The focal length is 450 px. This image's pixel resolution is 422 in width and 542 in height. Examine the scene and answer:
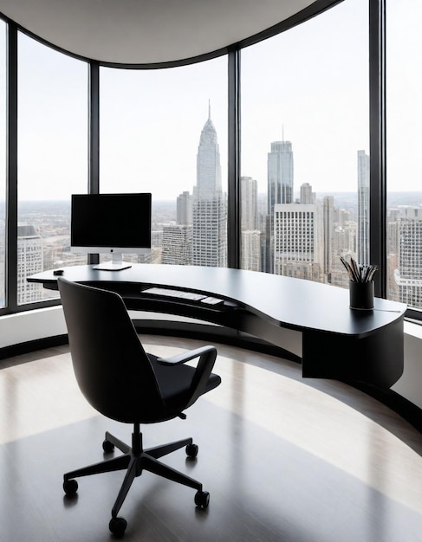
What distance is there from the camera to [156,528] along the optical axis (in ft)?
5.51

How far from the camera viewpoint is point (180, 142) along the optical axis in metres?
4.37

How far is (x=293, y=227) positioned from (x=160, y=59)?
2.06 metres

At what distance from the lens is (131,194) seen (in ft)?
10.4

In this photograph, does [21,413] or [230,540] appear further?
[21,413]

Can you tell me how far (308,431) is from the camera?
244 cm

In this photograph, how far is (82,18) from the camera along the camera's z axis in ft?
10.9

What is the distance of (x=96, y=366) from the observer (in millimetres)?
1682

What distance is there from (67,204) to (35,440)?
2532mm

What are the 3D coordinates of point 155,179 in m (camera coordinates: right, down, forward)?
(-0.55, -0.91, 4.46)

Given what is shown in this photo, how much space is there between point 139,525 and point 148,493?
20 cm

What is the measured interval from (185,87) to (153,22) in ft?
3.14

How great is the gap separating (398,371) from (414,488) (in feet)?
1.78

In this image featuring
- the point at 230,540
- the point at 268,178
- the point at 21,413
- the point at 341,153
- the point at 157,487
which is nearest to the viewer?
the point at 230,540

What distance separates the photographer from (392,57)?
9.30ft

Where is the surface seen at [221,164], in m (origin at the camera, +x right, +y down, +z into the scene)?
(0.10, -1.00, 4.19)

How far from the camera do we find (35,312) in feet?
12.7

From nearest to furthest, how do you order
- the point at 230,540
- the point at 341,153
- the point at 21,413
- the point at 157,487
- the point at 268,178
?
the point at 230,540 → the point at 157,487 → the point at 21,413 → the point at 341,153 → the point at 268,178

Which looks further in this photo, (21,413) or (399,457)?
(21,413)

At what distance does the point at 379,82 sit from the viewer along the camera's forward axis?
2.87m

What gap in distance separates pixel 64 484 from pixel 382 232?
7.67ft

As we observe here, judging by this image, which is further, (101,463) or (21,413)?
(21,413)

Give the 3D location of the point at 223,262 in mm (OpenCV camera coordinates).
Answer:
(116, -78, 4258)
